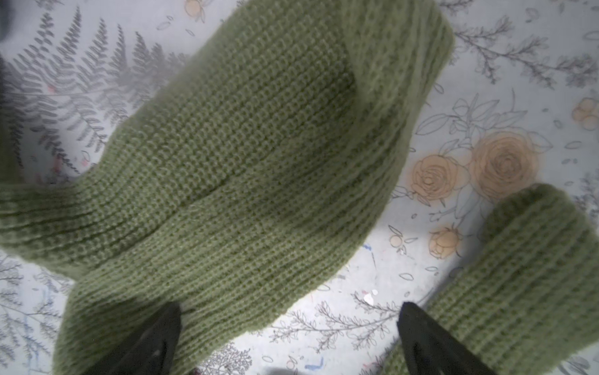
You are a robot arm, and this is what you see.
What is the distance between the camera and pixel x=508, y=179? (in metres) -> 0.145 m
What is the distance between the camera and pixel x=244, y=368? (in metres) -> 0.162 m
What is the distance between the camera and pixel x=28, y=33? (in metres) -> 0.143 m
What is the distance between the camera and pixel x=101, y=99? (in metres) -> 0.146 m
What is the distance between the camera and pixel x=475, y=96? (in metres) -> 0.141 m
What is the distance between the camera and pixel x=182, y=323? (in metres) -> 0.129 m
